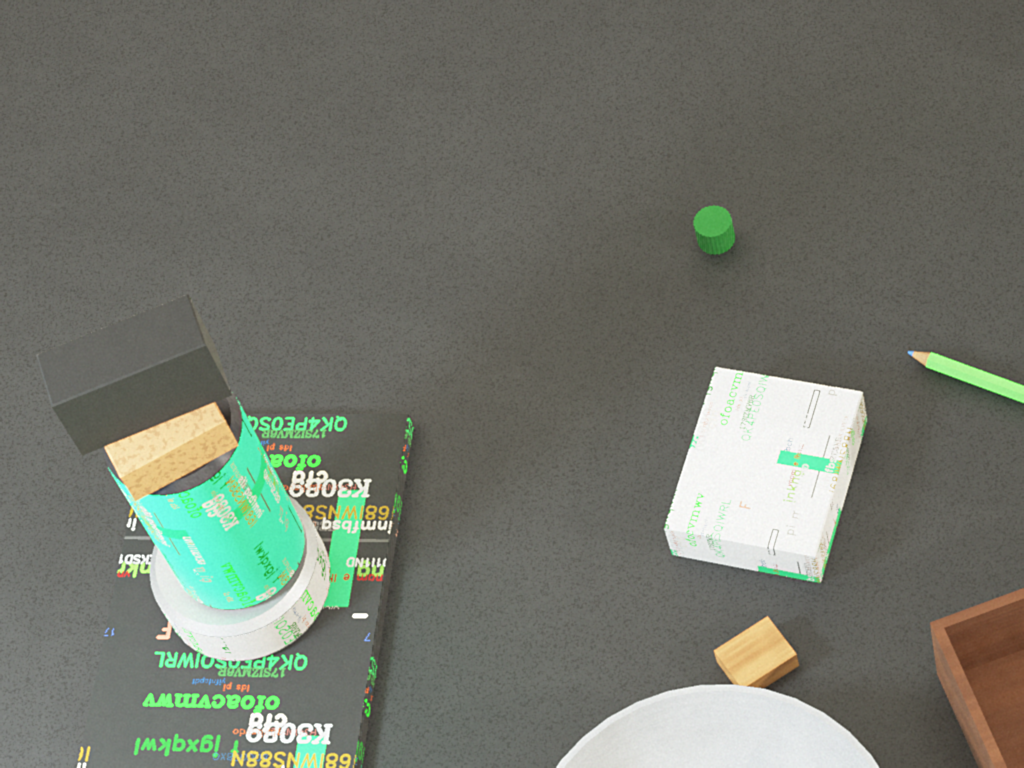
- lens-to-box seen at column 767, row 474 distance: 1.36 metres
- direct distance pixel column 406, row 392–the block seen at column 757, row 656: 0.25 metres
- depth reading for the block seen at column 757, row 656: 1.33 metres
